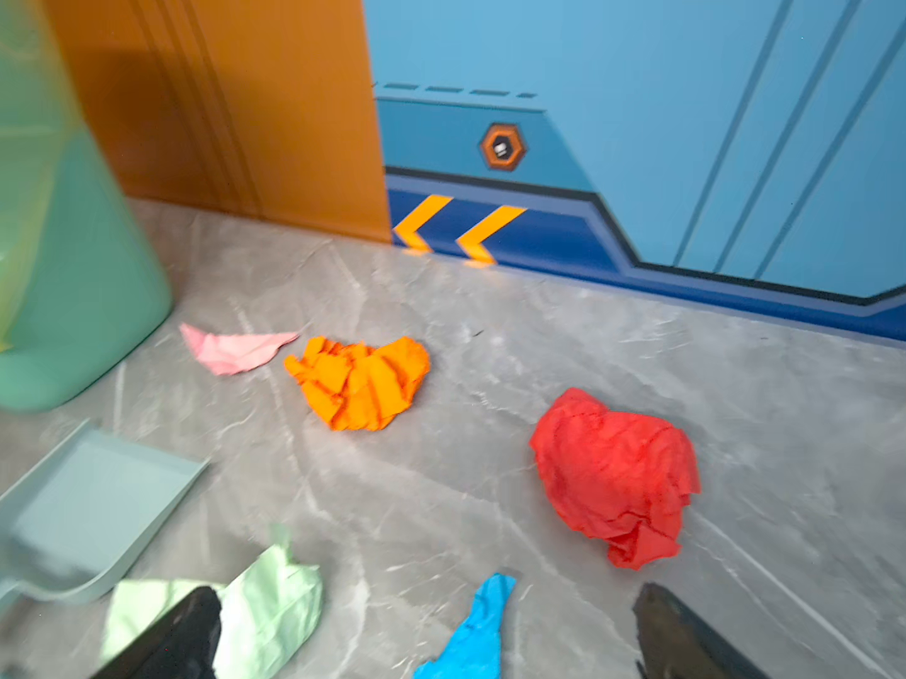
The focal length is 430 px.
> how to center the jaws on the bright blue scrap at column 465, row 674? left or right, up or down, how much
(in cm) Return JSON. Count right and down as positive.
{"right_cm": 2, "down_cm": 17}
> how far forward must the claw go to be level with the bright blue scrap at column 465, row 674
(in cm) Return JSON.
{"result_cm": 8}
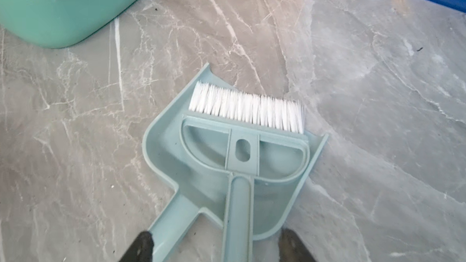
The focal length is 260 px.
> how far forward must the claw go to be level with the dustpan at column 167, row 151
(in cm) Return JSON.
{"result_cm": 12}
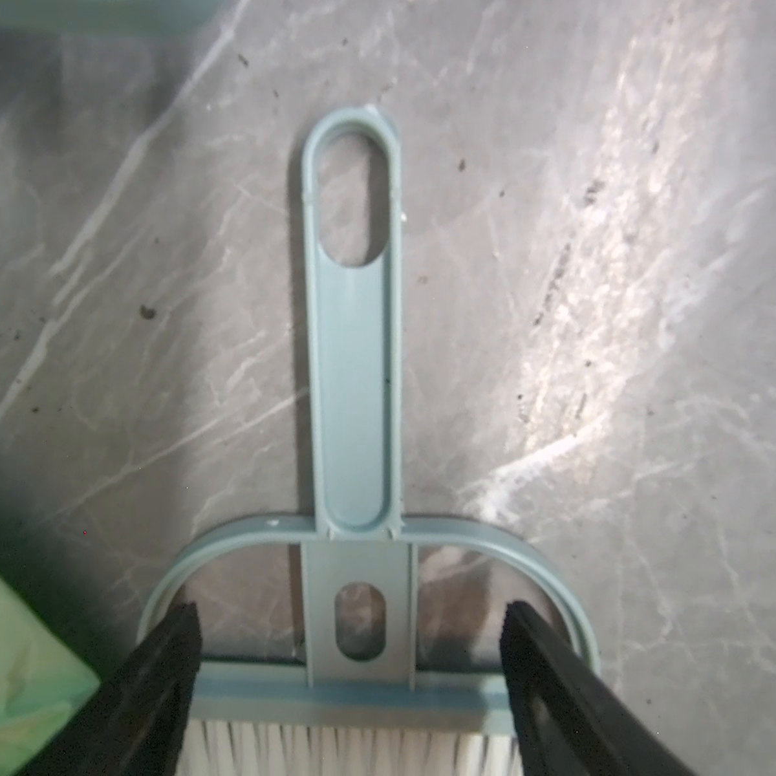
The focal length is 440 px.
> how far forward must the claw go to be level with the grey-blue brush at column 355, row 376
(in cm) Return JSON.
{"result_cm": 2}
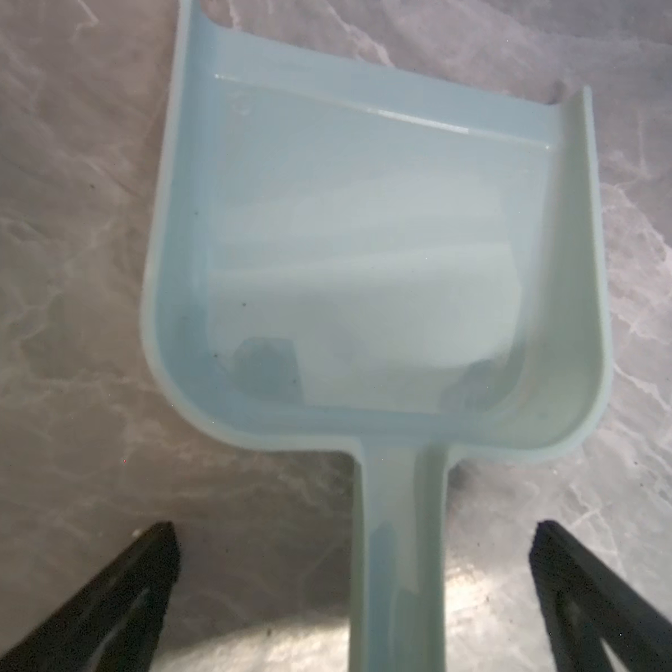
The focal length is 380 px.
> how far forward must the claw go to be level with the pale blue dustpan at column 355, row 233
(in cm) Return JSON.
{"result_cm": 6}
